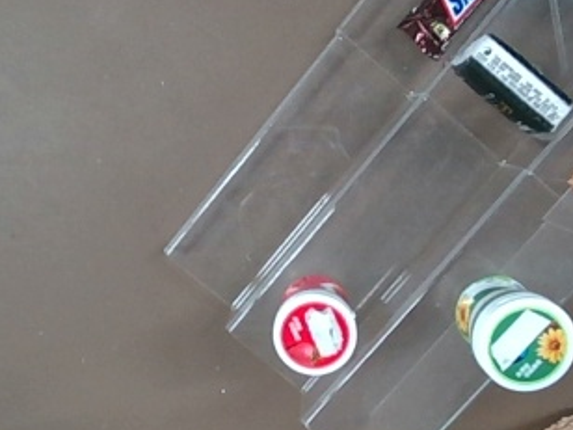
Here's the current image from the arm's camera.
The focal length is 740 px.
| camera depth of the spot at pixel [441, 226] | 62 cm |
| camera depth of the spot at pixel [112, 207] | 63 cm |
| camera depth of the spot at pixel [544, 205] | 54 cm |
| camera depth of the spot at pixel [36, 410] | 65 cm |
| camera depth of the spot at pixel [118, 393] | 65 cm |
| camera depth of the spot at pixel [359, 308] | 62 cm |
